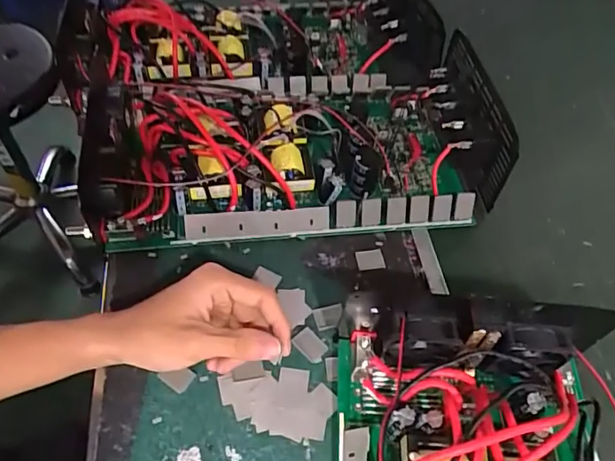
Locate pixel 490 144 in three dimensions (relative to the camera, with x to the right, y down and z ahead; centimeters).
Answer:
(16.6, -7.8, 46.9)

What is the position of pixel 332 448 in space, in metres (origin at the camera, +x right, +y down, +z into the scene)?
(0.017, 0.150, 0.356)

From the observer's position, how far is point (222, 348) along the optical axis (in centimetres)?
33.8

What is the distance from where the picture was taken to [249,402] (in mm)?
373

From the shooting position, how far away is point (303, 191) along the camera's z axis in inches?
18.77

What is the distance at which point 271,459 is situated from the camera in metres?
0.35

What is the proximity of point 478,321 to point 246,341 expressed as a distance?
0.15 m

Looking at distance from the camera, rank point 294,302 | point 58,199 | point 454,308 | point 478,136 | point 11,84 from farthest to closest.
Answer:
point 58,199
point 11,84
point 478,136
point 294,302
point 454,308

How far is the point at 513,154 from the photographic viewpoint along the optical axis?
0.45 meters

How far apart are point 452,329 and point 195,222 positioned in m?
0.23

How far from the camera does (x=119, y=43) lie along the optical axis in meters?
0.54

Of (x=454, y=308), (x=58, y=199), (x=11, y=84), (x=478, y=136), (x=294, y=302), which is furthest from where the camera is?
(x=58, y=199)

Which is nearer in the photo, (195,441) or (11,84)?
(195,441)

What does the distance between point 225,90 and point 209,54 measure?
2.11 inches

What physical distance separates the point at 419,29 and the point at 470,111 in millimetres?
135

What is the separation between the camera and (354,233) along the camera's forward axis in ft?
1.54

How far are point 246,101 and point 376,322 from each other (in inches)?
10.04

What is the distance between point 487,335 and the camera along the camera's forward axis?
1.126 feet

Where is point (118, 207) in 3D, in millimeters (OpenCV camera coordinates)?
(-159, -19, 435)

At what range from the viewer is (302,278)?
0.45 metres

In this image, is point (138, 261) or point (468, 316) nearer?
point (468, 316)

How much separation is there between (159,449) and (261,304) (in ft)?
0.40

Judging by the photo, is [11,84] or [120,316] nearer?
[120,316]
